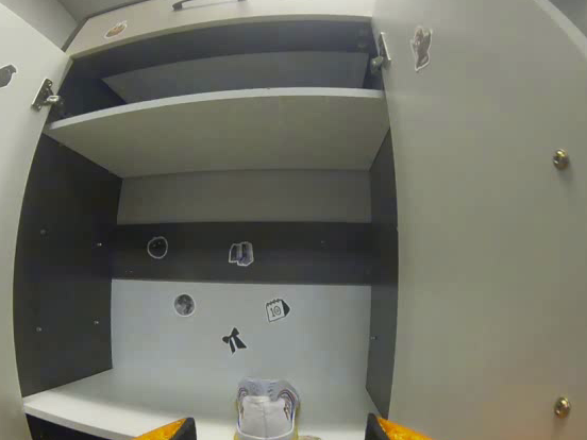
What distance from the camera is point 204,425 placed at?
1.060ft

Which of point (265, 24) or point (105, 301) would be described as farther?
point (105, 301)

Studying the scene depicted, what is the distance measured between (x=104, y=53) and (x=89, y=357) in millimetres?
580

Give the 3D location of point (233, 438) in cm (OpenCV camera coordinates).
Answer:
(-6.5, 26.6, 29.3)

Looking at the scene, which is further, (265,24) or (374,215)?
(374,215)

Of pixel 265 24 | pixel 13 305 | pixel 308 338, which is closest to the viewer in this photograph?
pixel 13 305

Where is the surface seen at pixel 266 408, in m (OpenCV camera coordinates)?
(-0.025, 0.205, 0.281)

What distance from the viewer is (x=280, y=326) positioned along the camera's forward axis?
0.545 metres

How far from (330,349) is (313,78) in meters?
0.536

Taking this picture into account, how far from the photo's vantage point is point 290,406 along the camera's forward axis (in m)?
0.312

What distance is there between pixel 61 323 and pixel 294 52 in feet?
1.959

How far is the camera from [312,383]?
0.517 m

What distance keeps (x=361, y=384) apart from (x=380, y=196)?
0.361m

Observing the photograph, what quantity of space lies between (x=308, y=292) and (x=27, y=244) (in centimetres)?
44.9

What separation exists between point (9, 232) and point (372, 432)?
0.446 metres

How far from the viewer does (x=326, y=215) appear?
597 millimetres

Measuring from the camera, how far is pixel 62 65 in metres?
0.384

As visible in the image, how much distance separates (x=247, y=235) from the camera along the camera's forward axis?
59.0 cm

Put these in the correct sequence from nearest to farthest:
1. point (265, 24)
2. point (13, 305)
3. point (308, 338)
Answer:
point (13, 305) → point (265, 24) → point (308, 338)

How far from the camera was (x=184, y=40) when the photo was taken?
1.442ft

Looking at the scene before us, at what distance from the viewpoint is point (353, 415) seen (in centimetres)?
38.0

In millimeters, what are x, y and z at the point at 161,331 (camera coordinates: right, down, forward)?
(-238, 218, 545)

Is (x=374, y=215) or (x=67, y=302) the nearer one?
(x=67, y=302)
